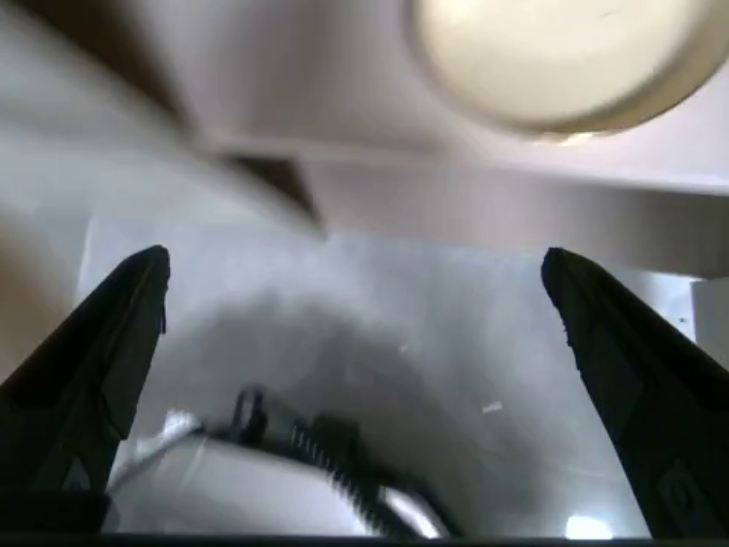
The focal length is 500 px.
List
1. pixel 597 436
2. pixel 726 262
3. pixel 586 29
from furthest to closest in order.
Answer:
pixel 597 436 > pixel 726 262 > pixel 586 29

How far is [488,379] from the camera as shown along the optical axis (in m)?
0.656

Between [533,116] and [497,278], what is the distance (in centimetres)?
41.8

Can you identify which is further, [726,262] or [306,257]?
[306,257]

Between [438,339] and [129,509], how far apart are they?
416 millimetres

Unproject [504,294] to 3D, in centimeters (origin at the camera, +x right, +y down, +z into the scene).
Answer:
(18.2, 2.7, 66.3)

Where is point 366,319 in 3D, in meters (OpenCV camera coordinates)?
(0.002, 0.064, 0.691)

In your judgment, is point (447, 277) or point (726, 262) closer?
point (726, 262)

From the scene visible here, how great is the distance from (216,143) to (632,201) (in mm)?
431

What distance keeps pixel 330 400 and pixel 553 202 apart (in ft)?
1.256

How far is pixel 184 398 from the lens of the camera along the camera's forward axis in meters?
0.731

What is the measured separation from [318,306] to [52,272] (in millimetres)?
418

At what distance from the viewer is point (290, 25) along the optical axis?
0.310 metres

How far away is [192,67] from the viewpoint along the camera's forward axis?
1.025ft

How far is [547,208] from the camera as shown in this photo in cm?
54.9

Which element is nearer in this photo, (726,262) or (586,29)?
(586,29)

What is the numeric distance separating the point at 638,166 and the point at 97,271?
0.788 metres

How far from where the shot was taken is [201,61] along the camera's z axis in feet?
1.026

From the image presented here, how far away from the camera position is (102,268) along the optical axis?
789 millimetres

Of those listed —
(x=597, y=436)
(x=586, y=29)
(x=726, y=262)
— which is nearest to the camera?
(x=586, y=29)

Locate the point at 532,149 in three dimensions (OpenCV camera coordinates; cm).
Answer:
(9.0, -6.7, 27.5)

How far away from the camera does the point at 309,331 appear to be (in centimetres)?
70.5

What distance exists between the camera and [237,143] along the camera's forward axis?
1.028ft
